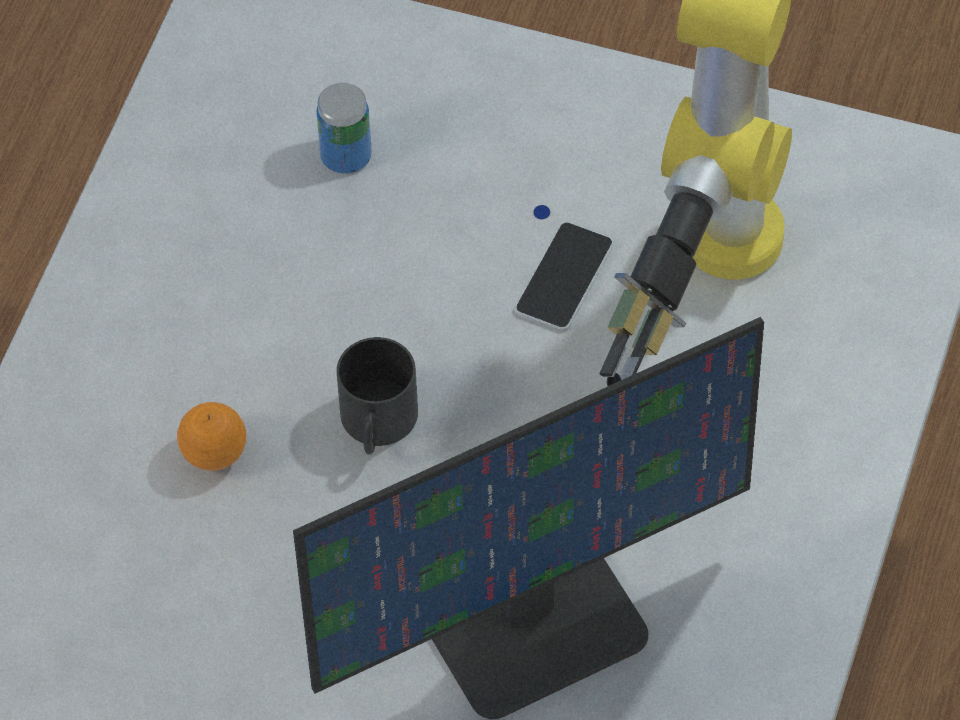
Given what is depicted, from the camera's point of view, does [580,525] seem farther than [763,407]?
No

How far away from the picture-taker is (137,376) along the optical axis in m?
4.306

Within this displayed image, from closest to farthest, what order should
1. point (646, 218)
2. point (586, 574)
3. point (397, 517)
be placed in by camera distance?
point (397, 517), point (586, 574), point (646, 218)

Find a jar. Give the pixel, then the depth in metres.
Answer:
(344, 128), 4.386 metres

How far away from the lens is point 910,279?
4363 millimetres

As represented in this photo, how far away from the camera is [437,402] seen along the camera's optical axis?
4.279 metres

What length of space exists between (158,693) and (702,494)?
64.7cm

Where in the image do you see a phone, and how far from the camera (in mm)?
(564, 276), 4365 mm

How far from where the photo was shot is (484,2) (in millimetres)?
5588

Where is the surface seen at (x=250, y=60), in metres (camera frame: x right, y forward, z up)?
(-0.287, 4.564, 0.375)

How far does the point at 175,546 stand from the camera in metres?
4.177

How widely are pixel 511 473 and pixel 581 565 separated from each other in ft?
0.903

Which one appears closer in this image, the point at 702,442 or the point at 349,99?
the point at 702,442

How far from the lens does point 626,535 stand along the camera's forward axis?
158.97 inches

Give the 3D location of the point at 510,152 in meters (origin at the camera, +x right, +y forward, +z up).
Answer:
(0.037, 4.478, 0.255)

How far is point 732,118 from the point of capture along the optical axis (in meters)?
3.973

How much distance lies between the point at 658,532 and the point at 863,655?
961 millimetres

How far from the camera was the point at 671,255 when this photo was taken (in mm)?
3958

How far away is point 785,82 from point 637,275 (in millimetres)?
1607
